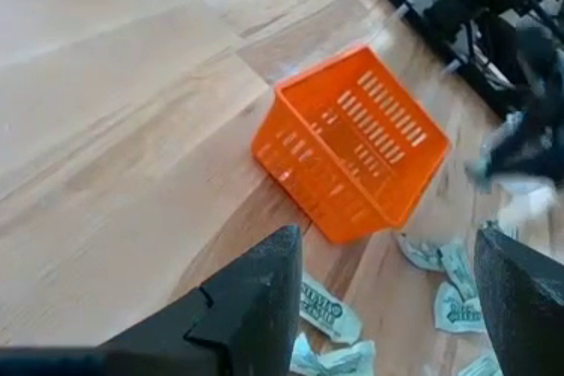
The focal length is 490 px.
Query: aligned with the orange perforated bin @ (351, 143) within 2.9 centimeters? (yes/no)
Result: No
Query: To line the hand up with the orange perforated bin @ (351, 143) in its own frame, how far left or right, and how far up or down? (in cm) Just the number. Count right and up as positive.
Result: (-1.1, -6.6)
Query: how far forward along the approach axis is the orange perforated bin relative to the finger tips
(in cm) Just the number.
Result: 30.4
